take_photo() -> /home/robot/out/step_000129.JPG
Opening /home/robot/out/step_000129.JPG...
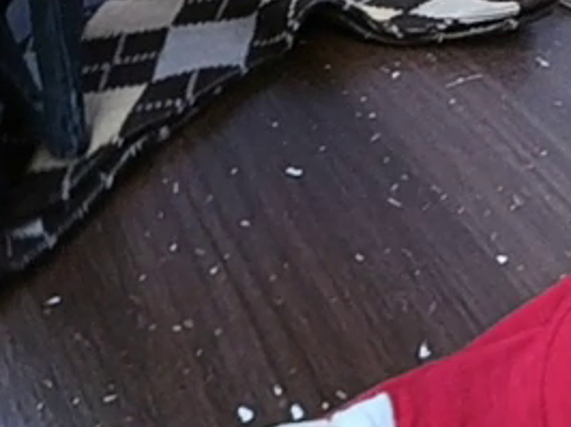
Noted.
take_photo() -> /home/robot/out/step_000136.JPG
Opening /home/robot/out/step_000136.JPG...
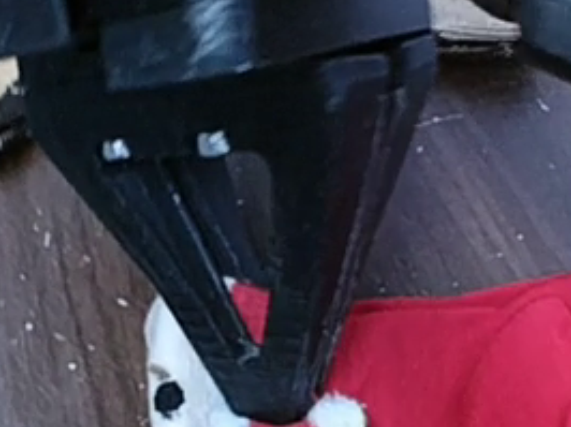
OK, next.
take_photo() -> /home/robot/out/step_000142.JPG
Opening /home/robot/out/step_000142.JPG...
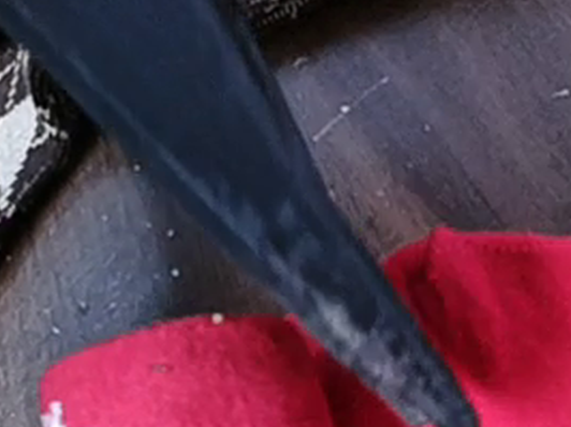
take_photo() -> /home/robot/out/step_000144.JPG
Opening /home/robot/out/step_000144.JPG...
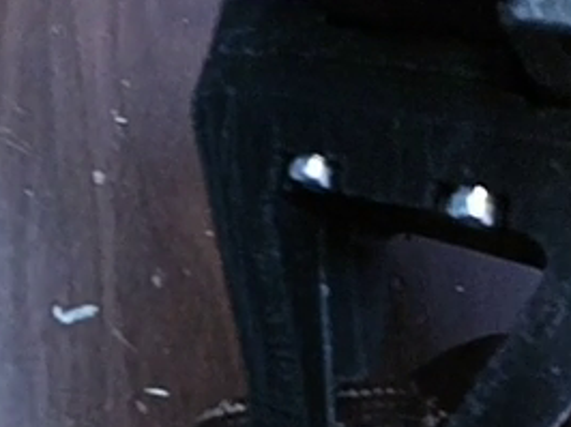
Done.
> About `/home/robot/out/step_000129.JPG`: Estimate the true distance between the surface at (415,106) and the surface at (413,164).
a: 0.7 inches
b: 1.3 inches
b
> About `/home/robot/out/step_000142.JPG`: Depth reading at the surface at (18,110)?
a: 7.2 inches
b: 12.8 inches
a
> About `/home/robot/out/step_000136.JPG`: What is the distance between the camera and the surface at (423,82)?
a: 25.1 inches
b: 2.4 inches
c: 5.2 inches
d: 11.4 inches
c
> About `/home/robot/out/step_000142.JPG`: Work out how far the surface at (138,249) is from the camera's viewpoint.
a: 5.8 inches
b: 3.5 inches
a
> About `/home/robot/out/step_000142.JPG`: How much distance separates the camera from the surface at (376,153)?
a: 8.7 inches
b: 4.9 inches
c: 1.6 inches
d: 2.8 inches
b
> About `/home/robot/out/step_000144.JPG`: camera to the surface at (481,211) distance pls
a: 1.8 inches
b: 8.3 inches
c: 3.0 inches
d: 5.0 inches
c
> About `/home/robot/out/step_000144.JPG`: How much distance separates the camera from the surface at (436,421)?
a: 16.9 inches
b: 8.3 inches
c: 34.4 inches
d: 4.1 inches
d
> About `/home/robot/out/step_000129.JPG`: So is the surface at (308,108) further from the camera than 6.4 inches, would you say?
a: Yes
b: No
a
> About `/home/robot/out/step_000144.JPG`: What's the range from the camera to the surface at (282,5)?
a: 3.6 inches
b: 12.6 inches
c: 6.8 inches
a
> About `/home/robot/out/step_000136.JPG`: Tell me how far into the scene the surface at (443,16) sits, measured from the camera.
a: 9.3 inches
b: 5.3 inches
a
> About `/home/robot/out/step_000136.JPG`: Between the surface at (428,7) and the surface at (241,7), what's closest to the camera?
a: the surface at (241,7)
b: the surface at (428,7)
a
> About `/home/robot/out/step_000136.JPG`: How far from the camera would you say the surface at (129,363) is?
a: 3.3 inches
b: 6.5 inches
b
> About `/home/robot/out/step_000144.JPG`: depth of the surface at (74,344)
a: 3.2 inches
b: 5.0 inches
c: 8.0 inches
b
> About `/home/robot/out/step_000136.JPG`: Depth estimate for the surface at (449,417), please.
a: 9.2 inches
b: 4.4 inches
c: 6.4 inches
c
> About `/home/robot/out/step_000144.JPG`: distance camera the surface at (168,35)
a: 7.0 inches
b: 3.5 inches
a
